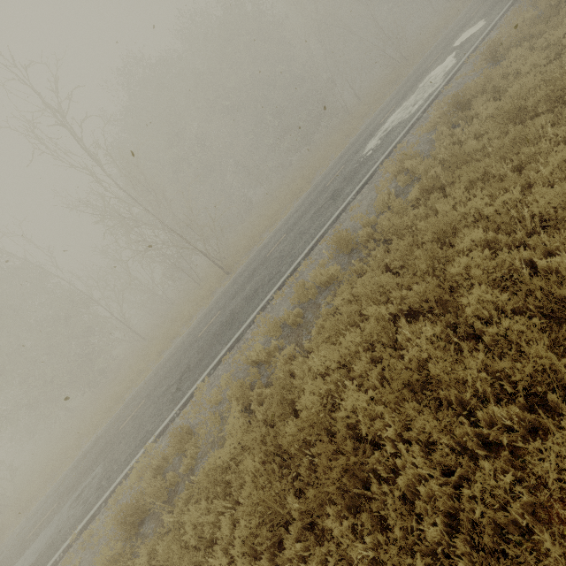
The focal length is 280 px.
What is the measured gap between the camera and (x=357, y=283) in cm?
608

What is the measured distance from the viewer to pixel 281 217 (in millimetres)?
19469

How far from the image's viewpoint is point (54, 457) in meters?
18.6

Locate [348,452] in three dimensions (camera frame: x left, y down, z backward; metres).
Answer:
(-0.84, 2.17, -3.62)

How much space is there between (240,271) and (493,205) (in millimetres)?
12696

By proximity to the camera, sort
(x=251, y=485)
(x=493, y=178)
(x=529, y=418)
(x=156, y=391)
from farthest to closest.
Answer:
(x=156, y=391)
(x=493, y=178)
(x=251, y=485)
(x=529, y=418)

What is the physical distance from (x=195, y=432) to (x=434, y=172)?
372 inches

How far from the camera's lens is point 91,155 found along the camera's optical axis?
50.8ft

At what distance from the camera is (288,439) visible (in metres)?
4.43

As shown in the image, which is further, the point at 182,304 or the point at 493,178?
the point at 182,304

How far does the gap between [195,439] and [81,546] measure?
16.1 ft

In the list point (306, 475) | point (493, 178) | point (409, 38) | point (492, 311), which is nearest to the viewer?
point (492, 311)

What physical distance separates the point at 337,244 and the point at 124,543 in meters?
9.08

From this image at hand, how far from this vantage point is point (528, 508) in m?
2.52

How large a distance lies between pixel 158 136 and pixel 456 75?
26.6 meters

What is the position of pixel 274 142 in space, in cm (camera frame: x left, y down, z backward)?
(93, -1552, -3134)

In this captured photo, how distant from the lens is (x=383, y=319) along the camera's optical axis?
511cm

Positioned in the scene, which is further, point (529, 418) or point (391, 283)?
point (391, 283)

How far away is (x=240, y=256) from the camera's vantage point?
69.6 ft

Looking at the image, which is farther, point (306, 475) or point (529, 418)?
point (306, 475)

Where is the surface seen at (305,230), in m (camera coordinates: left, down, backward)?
(-0.98, -2.29, -12.30)

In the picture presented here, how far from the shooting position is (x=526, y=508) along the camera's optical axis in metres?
2.51

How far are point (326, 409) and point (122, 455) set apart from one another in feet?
30.4
